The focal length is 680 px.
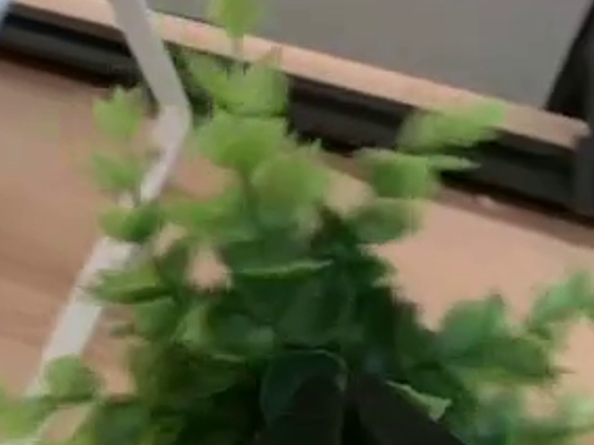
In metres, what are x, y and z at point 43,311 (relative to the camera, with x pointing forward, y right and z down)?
(0.274, -0.104, 0.037)

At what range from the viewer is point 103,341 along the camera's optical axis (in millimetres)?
265

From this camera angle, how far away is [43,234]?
0.946ft

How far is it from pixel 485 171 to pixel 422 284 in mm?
50

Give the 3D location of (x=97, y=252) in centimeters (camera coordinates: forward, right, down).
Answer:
(28.2, -8.3, 1.3)

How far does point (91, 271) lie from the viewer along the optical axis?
0.279 m

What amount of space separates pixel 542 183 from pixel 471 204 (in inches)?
1.08

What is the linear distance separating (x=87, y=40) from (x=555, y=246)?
0.710ft

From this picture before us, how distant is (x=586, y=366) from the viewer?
0.244 m

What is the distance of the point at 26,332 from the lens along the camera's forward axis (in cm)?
27.1

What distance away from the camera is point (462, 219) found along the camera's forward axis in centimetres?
27.2

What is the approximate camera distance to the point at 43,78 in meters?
0.321

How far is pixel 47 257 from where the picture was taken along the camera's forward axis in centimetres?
28.4

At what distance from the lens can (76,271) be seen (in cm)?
28.0

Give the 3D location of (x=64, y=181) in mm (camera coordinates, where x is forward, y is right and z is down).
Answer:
(298, -101, -17)
